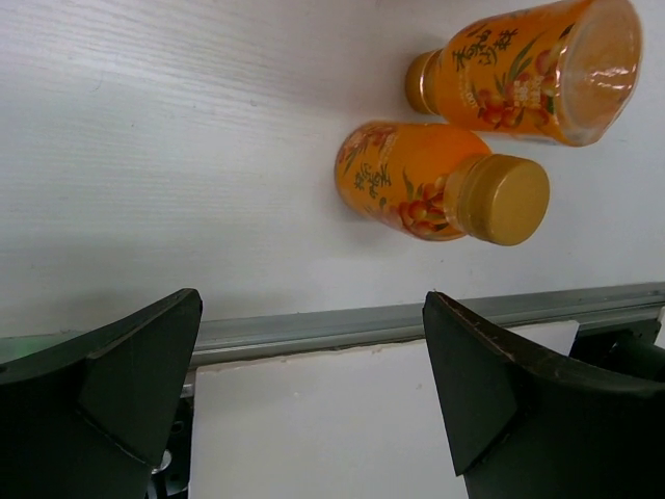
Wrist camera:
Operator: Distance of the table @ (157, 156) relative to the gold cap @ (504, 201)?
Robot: 17.0 cm
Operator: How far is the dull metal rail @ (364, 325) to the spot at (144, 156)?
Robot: 19.3 cm
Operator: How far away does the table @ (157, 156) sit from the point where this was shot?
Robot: 21.2 cm
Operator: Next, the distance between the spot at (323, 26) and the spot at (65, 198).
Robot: 16.4 cm
